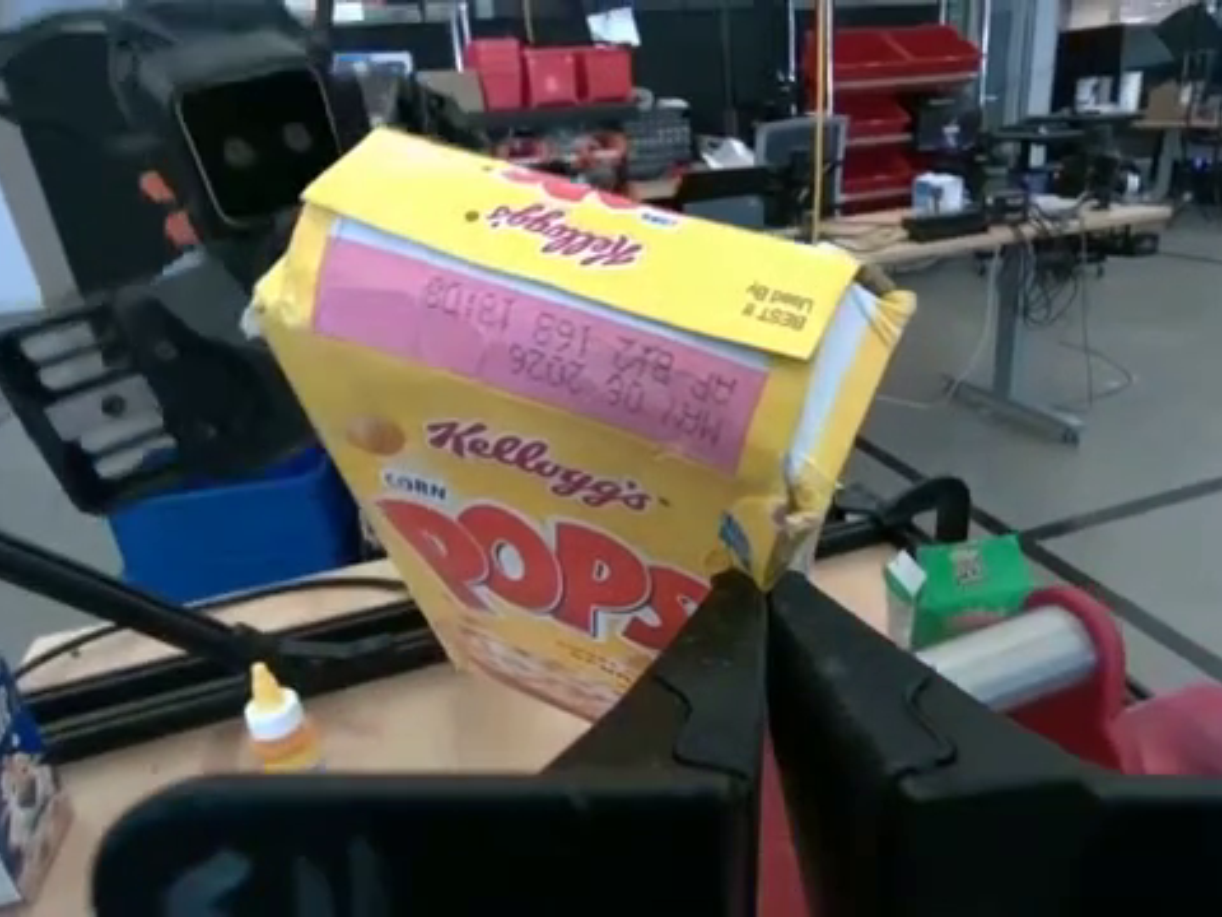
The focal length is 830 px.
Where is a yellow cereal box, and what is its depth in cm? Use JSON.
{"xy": [584, 365], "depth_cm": 10.2}
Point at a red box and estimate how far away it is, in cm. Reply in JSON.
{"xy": [602, 62], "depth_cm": 223.0}
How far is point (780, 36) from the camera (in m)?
4.370
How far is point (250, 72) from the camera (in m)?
0.241
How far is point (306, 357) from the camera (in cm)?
11.5
